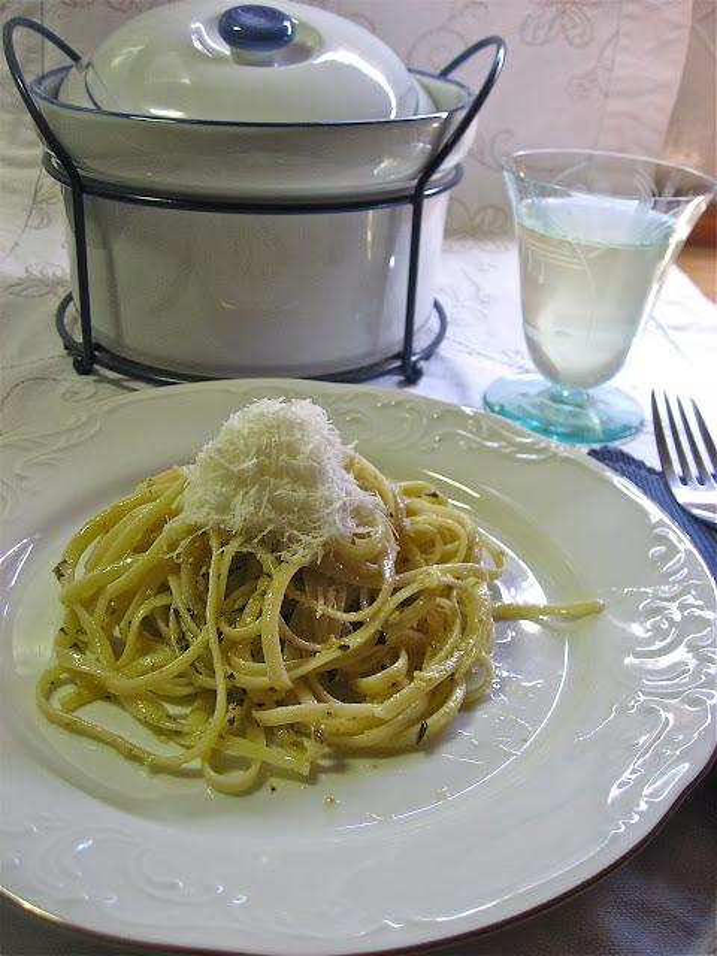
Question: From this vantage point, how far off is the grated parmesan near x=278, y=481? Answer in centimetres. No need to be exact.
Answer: 43 centimeters

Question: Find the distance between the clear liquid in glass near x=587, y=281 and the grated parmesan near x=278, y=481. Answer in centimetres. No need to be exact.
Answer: 17 centimeters

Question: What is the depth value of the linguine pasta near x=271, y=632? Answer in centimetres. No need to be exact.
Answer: 42 centimeters

